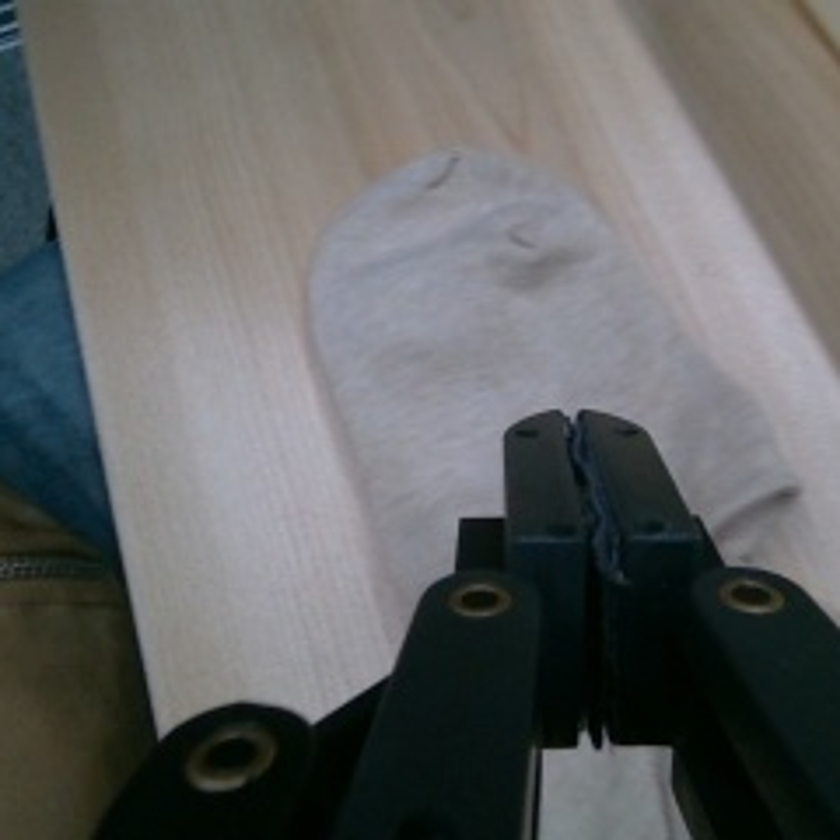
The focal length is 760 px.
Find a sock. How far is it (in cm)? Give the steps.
Location: (495, 320)
Endpoints: (345, 430), (680, 331)
Size in pixels = √((680 - 345)² + (430 - 331)²) = 349 px
Actual size ≈ 8.3 cm
Distance from the camera = focal length × actual size / size in pixels = 760 × 8.3 / 349 = 18.1 cm
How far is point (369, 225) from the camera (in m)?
0.199
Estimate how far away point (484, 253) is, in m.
0.193
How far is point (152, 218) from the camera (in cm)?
20.5
